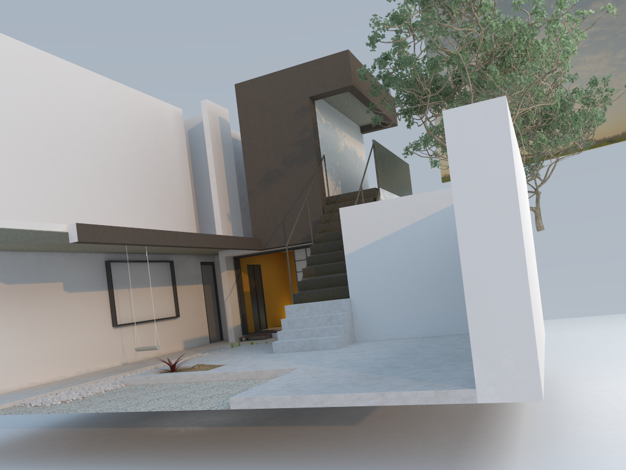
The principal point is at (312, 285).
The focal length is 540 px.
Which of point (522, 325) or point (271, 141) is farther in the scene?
point (271, 141)

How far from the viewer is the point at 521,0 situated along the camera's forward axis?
8.84 metres

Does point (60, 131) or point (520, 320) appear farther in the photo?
point (60, 131)

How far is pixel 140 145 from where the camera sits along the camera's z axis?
11.7 m

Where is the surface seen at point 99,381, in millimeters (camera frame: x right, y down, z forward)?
(-3345, 1498, 8475)

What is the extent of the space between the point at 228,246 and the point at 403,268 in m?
3.90

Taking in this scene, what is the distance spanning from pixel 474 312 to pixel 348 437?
2506 millimetres

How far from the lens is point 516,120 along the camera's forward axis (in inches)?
581

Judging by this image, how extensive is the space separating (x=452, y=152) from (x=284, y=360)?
4207 mm

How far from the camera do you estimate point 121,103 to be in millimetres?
11327

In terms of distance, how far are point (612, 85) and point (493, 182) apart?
1802 cm

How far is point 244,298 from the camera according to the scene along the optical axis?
13295 millimetres

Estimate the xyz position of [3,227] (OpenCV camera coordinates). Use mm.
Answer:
(-3747, -711, 6544)

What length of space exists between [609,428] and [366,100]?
352 inches

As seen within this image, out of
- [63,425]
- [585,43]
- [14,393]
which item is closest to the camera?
[14,393]

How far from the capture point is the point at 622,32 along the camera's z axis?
18.3m

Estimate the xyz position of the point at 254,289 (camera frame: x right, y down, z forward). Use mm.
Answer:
(-1506, 95, 13926)

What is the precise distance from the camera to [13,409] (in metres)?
6.85

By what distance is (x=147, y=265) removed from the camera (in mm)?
11447

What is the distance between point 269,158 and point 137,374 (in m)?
5.86

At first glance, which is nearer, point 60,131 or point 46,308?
point 46,308

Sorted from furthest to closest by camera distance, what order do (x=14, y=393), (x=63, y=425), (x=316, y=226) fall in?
(x=316, y=226), (x=63, y=425), (x=14, y=393)

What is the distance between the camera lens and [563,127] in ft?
49.0
